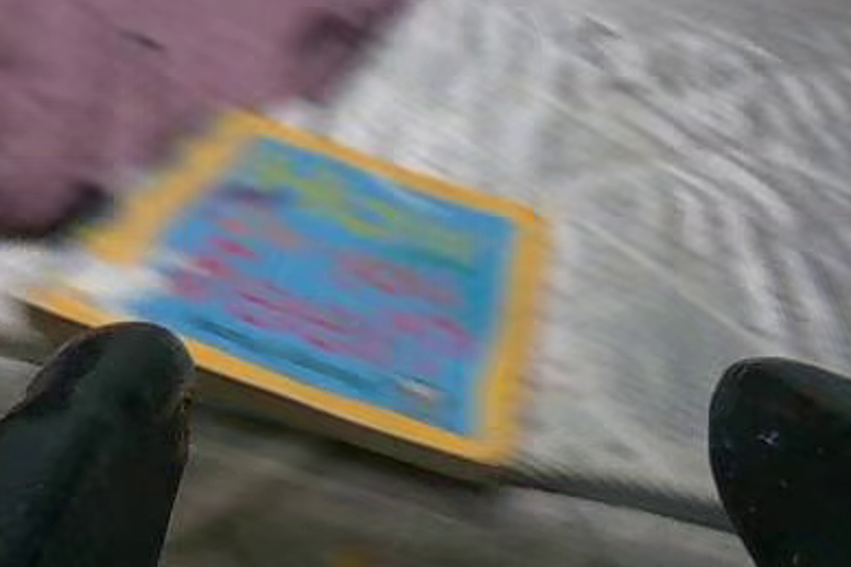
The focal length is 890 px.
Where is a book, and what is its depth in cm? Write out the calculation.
Pixel: (329, 281)
Edge pixels: (116, 209), (532, 350)
Apparent size = sqrt((532 - 116)^2 + (350 - 209)^2) = 439 px
True size ≈ 16.5 cm
Distance = focal length * true size / apparent size = 890 * 16.5 / 439 = 33.5 cm
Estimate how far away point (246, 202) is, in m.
0.364
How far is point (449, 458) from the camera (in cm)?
27.5
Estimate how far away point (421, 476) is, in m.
0.283
